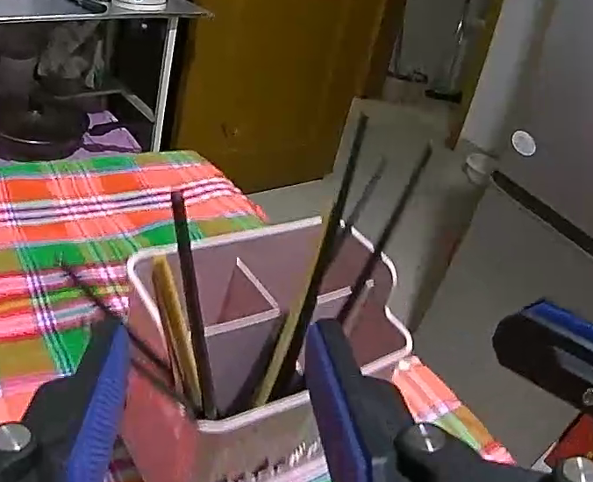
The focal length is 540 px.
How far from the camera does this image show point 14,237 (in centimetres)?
45.2

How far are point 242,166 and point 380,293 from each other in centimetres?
162.5

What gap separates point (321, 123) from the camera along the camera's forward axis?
2.082 metres

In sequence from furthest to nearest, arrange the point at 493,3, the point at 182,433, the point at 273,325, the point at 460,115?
the point at 460,115
the point at 493,3
the point at 273,325
the point at 182,433

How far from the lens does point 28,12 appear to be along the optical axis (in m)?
1.049

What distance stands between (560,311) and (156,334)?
17.0cm

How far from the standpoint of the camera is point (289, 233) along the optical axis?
1.080 ft

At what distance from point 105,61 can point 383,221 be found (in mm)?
1191

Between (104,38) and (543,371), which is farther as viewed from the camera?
(104,38)

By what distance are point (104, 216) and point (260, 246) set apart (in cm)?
26.8

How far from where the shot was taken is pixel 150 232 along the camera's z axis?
0.504 meters

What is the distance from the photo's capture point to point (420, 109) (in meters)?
3.522

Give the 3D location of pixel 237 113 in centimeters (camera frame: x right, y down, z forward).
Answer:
(-19.2, -42.1, 174.6)

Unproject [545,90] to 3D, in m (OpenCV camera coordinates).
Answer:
(0.519, -0.291, 0.996)

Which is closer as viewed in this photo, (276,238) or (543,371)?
(543,371)

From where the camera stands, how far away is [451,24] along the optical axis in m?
3.683

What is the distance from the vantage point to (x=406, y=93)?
3.588m

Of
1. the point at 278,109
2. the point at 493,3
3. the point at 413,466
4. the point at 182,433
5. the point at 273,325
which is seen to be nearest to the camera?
the point at 413,466

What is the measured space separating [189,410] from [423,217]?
2.094m

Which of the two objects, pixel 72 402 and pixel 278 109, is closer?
pixel 72 402

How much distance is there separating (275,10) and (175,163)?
3.758 feet

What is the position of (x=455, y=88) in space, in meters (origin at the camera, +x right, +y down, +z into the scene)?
(1.203, -1.090, 3.774)

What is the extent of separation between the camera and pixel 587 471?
2.85 inches
